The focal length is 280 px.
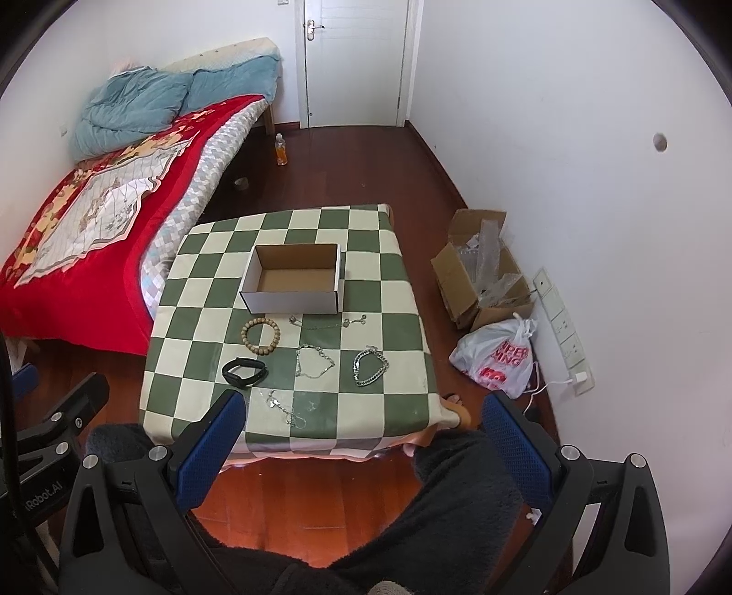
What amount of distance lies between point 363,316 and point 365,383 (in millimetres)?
131

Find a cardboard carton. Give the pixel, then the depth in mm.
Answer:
(485, 270), 1021 mm

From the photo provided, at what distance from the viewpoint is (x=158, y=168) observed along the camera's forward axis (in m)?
0.789

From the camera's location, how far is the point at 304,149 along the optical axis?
1812mm

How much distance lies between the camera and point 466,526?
0.240m

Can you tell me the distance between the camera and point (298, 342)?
49.3 centimetres

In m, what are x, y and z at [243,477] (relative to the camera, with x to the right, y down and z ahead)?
(-0.367, 0.506, 0.690)

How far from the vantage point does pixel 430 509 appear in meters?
0.298

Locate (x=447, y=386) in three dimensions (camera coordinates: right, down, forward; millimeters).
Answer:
(279, 256, 897)

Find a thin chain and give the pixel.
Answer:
(346, 322)

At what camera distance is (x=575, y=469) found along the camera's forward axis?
5.3 centimetres

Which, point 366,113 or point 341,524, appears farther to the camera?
point 366,113

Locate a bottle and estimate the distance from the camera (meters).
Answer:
(281, 151), 1.583 meters

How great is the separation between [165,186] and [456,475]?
1.127 metres

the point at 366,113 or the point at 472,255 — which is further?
the point at 366,113

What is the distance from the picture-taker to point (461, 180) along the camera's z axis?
1.359 m

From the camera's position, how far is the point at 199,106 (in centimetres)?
135.1

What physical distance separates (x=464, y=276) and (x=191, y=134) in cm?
143.9

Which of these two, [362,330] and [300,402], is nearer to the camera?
[300,402]

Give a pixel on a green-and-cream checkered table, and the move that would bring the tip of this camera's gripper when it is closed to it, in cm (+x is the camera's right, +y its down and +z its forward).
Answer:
[402,302], offset (7.5, -5.2, 42.2)

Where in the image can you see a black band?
(244, 371)

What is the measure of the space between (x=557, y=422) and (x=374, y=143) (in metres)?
2.105

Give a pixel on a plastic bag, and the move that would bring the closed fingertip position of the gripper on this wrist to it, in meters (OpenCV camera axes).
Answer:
[501,361], offset (0.415, 0.119, 0.645)
